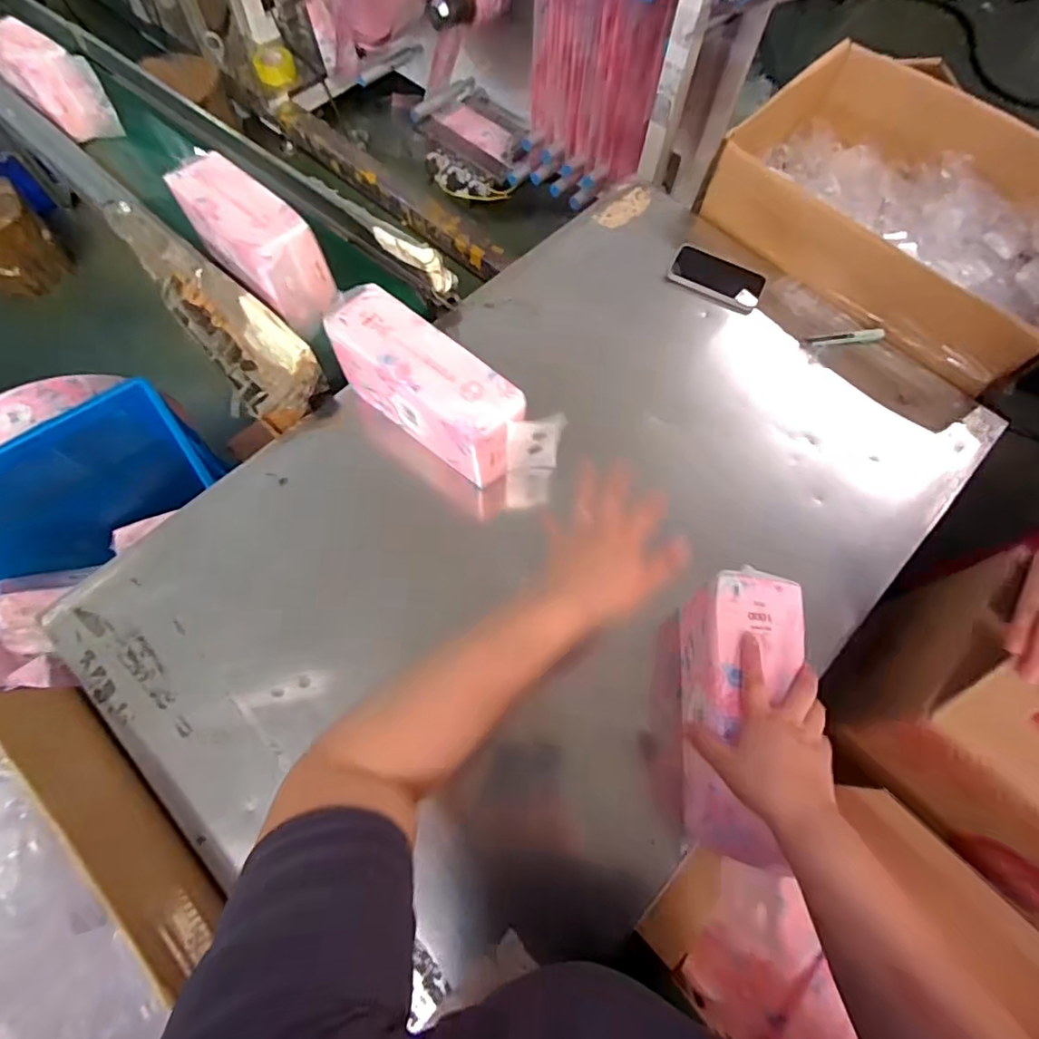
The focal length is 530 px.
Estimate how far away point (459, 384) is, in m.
0.63
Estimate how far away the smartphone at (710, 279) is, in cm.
85.1
